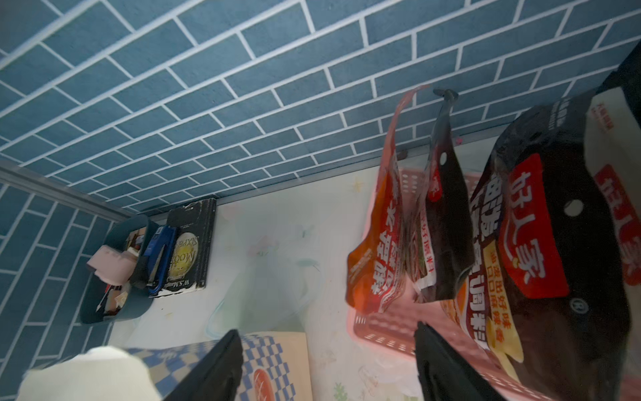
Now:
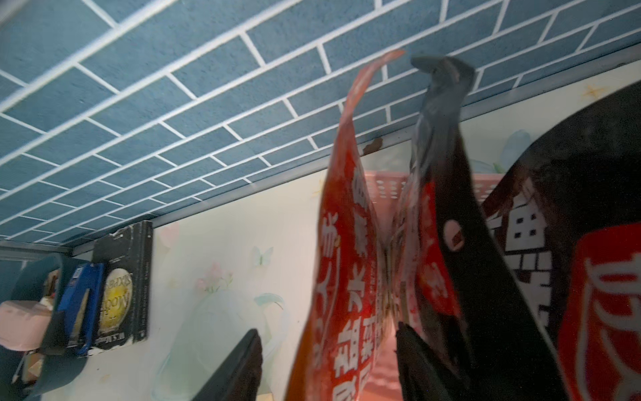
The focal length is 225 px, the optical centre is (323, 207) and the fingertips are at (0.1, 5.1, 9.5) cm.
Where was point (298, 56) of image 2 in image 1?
[357, 84]
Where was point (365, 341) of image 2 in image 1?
[391, 272]
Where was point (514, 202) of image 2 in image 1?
[491, 178]
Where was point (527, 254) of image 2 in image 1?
[492, 201]
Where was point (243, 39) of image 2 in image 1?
[325, 71]
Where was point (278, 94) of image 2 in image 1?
[338, 109]
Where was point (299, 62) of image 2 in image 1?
[356, 89]
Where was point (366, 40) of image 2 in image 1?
[404, 78]
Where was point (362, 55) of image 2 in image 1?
[400, 88]
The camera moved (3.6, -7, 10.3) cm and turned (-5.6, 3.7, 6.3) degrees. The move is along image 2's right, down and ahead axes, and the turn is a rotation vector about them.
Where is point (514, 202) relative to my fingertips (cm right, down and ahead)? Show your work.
In image 1: (491, 178)
Lens distortion: small
Corrected for the turn = (491, 178) rotated by (5.6, -3.7, -6.3) degrees = (467, 140)
Shift in y = 140 - 202 = -62 px
Pixels from centre = 140 - 207 = -67 px
Depth = (focal length × move down - pixels from centre × move ahead) / shift = (225 × (-7) - (-67) × 10.3) / (-62) = (-1575 - (-690.1)) / (-62) = -884.9 / (-62) = 14.3 cm
Right of the camera = (x - centre x) × depth / focal length = (514 - 323) × 14.3 / 225 = 12.1 cm
Down from the camera = (y - centre y) × depth / focal length = (202 - 207) × 14.3 / 225 = -0.3 cm
Offset = (right, down, depth) - fingertips = (12.1, -0.3, 14.3) - (0.1, 5.1, 9.5) = (12.0, -5.4, 4.8) cm
Is that point where the fingertips would close? no
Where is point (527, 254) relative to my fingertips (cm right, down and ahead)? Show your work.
In image 1: (492, 201)
Lens distortion: small
Corrected for the turn = (492, 201) rotated by (5.6, -3.7, -6.3) degrees = (469, 162)
Shift in y = 162 - 254 = -92 px
Pixels from centre = 162 - 207 = -45 px
Depth = (focal length × move down - pixels from centre × move ahead) / shift = (225 × (-7) - (-45) × 10.3) / (-92) = (-1575 - (-463.5)) / (-92) = -1111.5 / (-92) = 12.1 cm
Right of the camera ≈ 11.0 cm
Down from the camera ≈ 2.3 cm
Offset = (right, down, depth) - fingertips = (11.0, 2.3, 12.1) - (0.1, 5.1, 9.5) = (10.9, -2.8, 2.6) cm
Is that point where the fingertips would close? no
